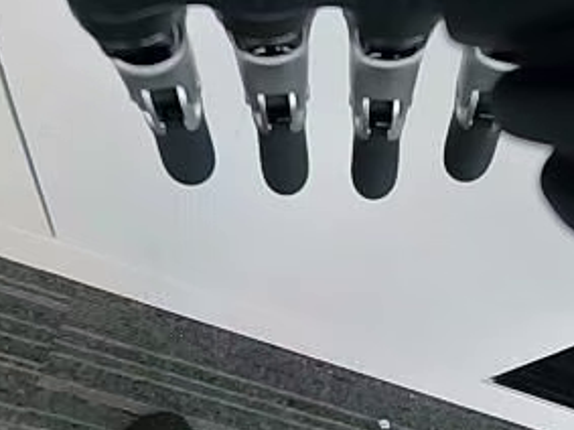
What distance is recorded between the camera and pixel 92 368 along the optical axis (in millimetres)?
602

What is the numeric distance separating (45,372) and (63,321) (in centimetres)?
5.0

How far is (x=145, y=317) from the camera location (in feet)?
2.060

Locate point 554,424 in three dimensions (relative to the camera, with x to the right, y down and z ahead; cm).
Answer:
(28.5, 22.1, 61.4)

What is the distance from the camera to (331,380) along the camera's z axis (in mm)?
632

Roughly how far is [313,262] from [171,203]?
98 mm

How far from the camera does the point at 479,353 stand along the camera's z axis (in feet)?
1.596

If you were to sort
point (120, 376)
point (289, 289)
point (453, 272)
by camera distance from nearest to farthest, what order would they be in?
point (453, 272) < point (289, 289) < point (120, 376)

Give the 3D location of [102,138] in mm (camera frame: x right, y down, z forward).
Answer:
(-98, -39, 373)

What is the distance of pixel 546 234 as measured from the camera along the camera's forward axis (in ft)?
1.010

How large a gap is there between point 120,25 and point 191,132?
4.9cm

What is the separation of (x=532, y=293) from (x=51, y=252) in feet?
1.336

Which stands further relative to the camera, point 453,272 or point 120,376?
point 120,376

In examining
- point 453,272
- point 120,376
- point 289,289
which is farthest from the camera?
point 120,376

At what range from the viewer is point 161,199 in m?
0.417

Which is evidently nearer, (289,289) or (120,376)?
(289,289)

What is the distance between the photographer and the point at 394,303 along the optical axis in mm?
445

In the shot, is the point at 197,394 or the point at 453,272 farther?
the point at 197,394

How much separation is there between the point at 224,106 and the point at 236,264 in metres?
0.187

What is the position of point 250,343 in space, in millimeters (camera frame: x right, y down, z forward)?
(-37, 130, 633)

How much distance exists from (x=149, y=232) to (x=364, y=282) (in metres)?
0.157

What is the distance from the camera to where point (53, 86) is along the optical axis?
1.116 feet

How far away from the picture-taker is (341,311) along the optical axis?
19.47 inches
